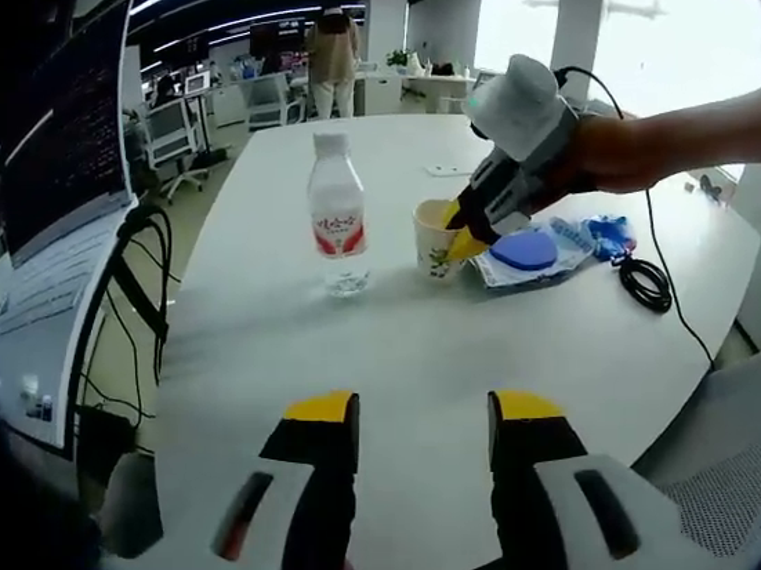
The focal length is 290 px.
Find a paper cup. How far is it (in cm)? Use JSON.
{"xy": [437, 236], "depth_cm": 28.6}
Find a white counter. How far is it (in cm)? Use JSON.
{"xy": [388, 352], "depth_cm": 26.5}
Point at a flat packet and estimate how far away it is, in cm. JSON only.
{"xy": [554, 258], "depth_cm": 37.5}
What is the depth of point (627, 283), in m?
0.355
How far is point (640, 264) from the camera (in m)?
0.387
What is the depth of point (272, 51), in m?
2.132
